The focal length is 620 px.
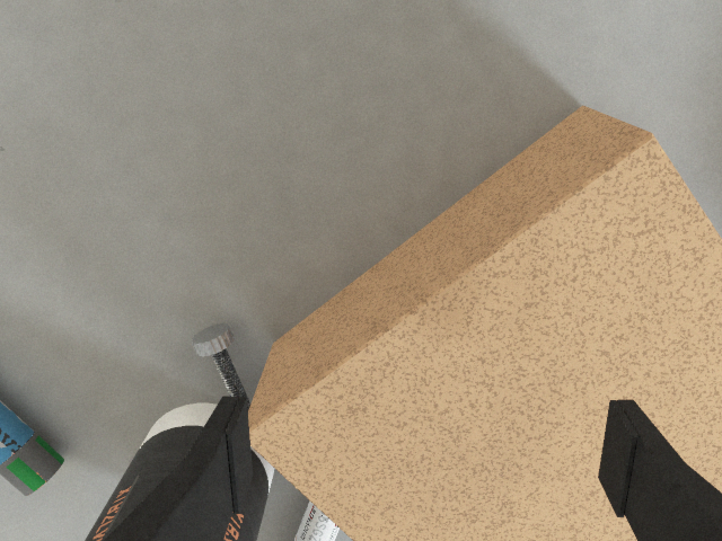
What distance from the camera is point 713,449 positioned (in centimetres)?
17.7

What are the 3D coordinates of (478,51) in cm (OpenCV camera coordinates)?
(3.7, -6.9, 19.5)

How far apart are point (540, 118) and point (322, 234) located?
3.29 inches

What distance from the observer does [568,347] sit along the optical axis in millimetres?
167

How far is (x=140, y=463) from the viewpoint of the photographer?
0.219m

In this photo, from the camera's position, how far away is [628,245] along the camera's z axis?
0.156m

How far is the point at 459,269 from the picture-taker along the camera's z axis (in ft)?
0.537

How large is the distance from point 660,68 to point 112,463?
0.253 m

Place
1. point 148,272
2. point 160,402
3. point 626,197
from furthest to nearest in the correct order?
point 160,402, point 148,272, point 626,197

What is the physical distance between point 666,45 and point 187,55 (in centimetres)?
15.1

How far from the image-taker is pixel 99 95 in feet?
0.674

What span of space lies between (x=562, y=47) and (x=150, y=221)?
149 millimetres

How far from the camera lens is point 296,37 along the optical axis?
19.6 centimetres

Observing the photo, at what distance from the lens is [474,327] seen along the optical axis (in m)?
0.166

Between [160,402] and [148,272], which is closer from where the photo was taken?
[148,272]

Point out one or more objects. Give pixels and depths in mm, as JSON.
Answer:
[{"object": "box", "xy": [535, 357], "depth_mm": 168}, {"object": "bolt", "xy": [216, 346], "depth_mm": 223}]

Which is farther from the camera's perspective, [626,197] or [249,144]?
[249,144]

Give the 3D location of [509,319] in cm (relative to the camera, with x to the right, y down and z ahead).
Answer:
(4.0, 1.3, 16.5)
